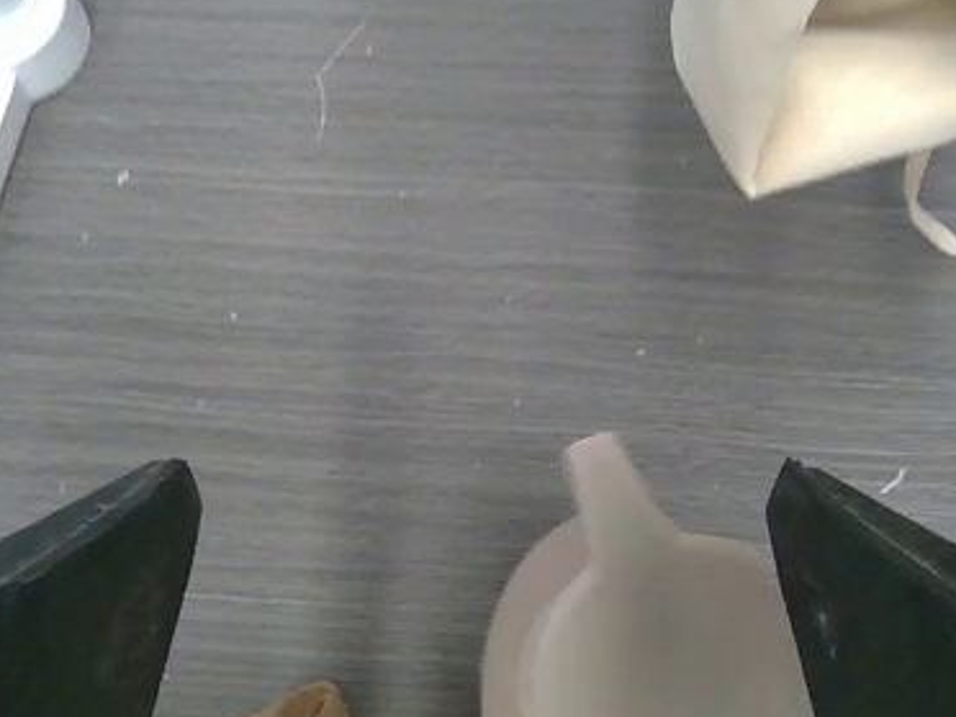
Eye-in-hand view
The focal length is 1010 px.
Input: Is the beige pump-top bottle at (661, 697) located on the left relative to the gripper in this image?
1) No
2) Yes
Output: 1
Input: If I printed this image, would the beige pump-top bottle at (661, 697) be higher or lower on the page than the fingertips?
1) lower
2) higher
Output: 1
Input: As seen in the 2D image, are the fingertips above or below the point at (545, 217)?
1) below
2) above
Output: 1
